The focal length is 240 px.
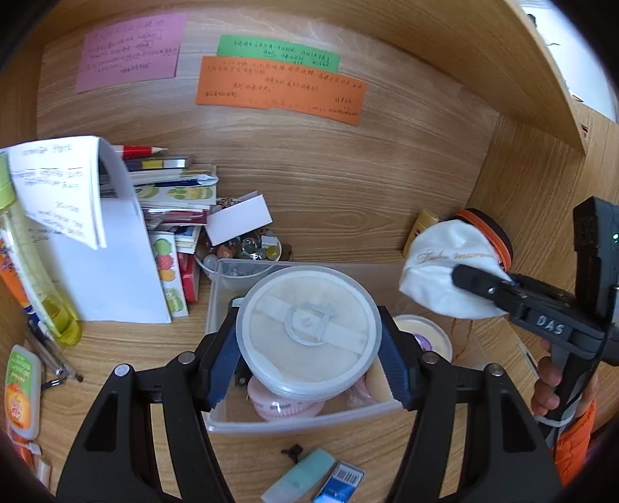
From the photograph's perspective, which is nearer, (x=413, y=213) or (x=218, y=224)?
(x=218, y=224)

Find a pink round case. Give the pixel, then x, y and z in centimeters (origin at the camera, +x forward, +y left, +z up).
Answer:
(286, 406), at (14.0, 1.6, -11.0)

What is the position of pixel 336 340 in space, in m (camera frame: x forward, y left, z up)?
(0.092, -0.011, -0.037)

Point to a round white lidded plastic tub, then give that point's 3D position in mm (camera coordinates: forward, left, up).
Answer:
(308,333), at (94, 0, -34)

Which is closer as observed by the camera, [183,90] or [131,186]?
[131,186]

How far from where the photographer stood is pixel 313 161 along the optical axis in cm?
30.6

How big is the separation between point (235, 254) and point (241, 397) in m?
0.154

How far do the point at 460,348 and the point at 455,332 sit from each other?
0.097 feet

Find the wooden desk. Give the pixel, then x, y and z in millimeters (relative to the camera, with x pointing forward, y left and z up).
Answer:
(116, 348), at (178, 210, -108)

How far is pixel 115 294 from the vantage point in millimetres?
184

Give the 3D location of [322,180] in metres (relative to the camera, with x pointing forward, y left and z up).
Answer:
(0.327, -0.019, 0.097)

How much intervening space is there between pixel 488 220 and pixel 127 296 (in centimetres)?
55.7

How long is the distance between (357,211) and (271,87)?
0.231 meters

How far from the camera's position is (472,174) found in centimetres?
39.5

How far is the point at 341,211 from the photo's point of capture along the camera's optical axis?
1.208ft

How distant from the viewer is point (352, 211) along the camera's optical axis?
37.4 cm

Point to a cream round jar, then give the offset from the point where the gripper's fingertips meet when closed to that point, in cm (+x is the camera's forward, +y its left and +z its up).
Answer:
[426, 337], offset (3.9, -9.7, -3.7)

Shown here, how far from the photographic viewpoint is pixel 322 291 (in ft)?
0.353

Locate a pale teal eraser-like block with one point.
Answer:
(298, 478)

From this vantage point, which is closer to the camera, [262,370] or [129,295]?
[262,370]

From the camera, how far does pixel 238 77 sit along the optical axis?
0.210 metres

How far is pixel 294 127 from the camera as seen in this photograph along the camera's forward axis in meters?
0.270

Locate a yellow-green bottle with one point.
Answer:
[39, 279]
